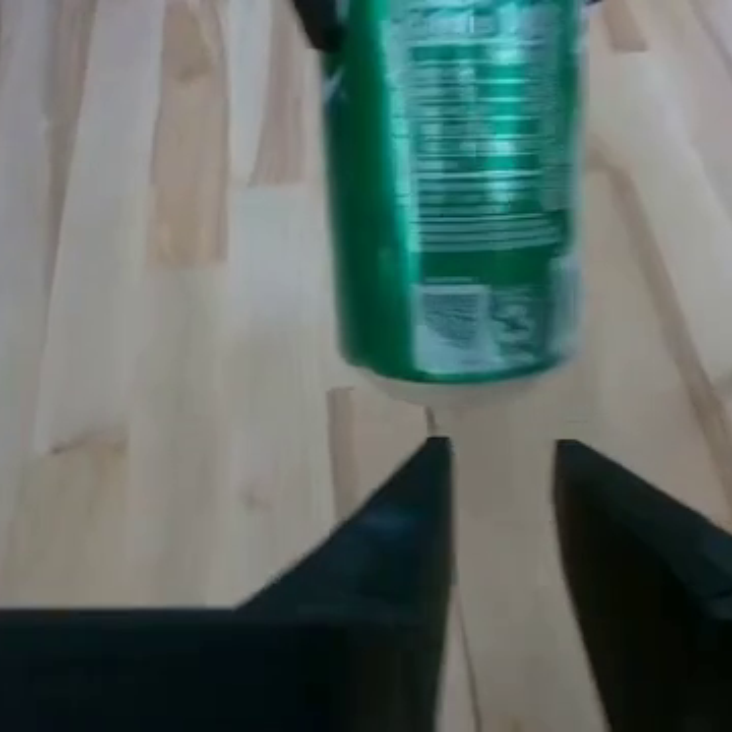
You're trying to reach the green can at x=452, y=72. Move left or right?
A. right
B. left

B

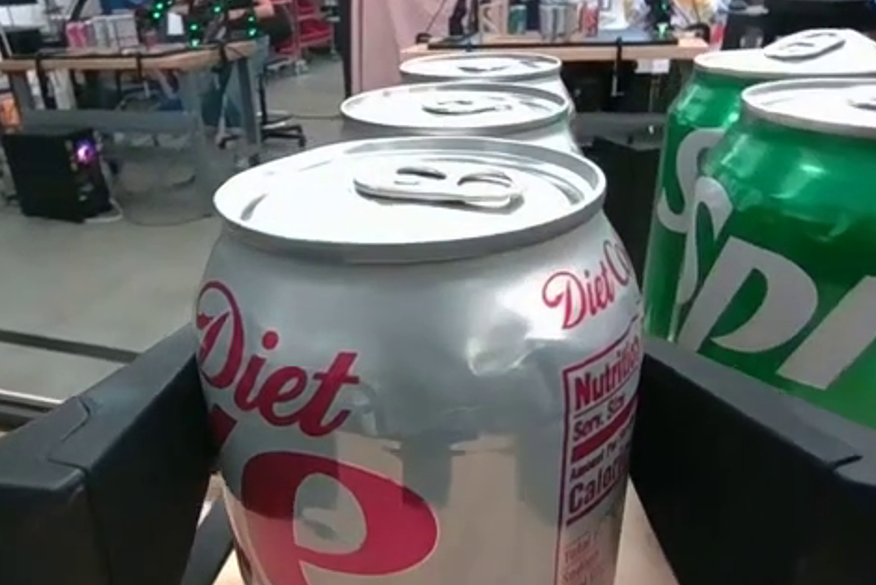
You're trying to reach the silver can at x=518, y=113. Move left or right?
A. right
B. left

A

